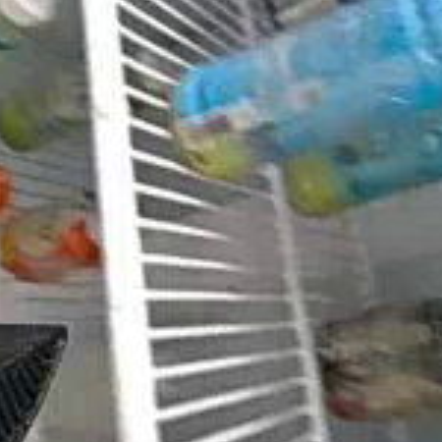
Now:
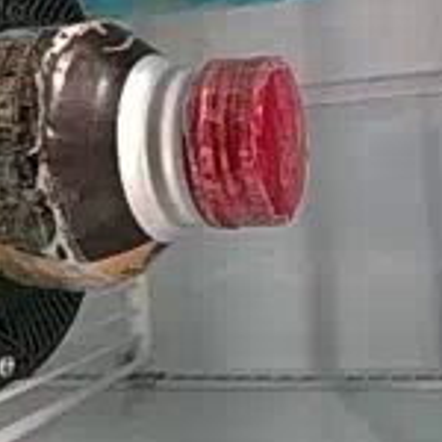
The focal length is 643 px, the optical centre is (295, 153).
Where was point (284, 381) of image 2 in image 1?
out of view
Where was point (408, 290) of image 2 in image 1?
out of view
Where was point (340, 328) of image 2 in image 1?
out of view
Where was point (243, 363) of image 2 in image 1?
out of view
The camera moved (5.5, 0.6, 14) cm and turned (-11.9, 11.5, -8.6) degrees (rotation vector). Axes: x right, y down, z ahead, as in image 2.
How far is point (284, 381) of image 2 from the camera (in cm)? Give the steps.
In image 1: out of view, so can't triangulate
Depth by eye ≈ 40.1 cm
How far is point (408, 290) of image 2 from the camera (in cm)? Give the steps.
In image 1: out of view, so can't triangulate
Depth by eye ≈ 42.4 cm
